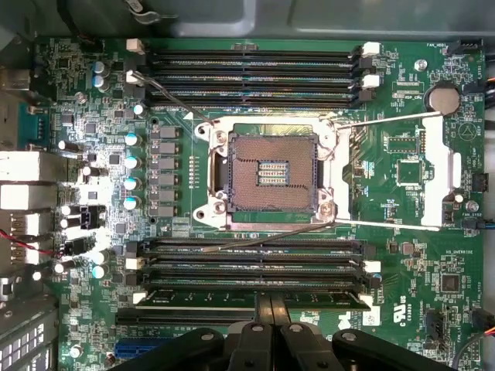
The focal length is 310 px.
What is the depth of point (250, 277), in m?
0.201
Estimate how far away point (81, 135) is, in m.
0.205
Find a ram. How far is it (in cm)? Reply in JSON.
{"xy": [208, 297], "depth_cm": 19.1}
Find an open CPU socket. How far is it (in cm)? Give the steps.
Pixel: (271, 171)
Endpoints: (207, 173), (342, 173)
Size in pixels = 342 - 207 = 135 px
Physical size ~ 8.6 cm
Distance = focal length * physical size / size in pixels = 310 * 8.6 / 135 = 19.7 cm
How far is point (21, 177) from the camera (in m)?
0.175
